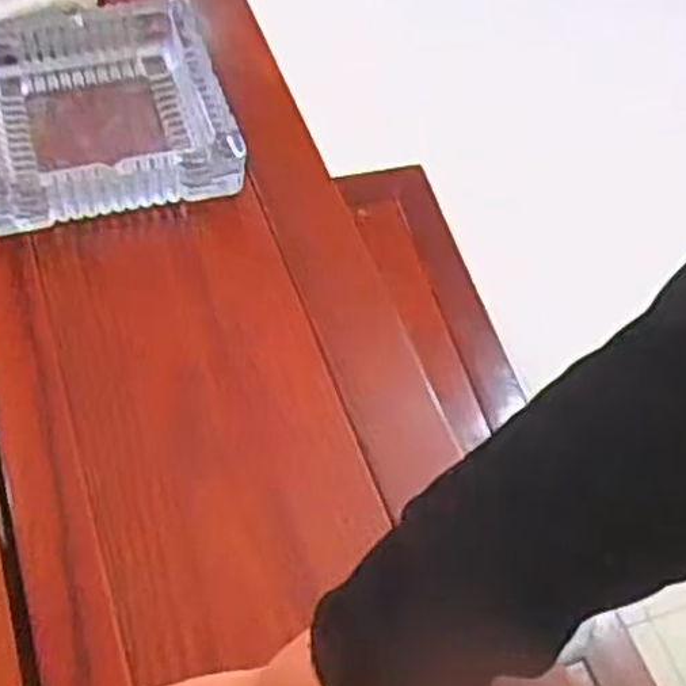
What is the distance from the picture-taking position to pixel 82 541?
477 millimetres

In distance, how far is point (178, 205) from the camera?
0.608 m

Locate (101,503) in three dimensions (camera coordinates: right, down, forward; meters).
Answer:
(-0.136, 0.090, 0.491)

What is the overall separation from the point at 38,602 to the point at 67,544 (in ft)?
0.111

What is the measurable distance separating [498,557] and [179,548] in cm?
21.7

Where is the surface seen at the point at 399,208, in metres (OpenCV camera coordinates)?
(0.064, -0.156, 1.040)

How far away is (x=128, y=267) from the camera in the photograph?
0.590m

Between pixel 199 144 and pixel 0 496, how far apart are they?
0.898 feet

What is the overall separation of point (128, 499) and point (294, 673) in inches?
5.96

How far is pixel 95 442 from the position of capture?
1.691 feet

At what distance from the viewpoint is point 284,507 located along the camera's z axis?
510mm

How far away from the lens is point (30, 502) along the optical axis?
0.486 metres

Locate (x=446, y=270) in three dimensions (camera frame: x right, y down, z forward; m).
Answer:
(0.117, -0.082, 1.029)

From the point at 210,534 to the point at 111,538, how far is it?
5.4cm

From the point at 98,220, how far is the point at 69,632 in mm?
274

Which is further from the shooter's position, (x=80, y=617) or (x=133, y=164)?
(x=133, y=164)

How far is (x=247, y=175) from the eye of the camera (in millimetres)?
624

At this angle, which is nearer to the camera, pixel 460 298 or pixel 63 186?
pixel 63 186

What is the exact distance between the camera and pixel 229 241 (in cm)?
62.0

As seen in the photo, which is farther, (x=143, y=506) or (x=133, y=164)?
(x=133, y=164)

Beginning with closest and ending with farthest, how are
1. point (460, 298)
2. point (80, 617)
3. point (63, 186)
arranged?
point (80, 617), point (63, 186), point (460, 298)

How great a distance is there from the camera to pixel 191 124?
0.635 metres

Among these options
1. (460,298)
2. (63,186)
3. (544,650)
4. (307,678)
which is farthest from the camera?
(460,298)
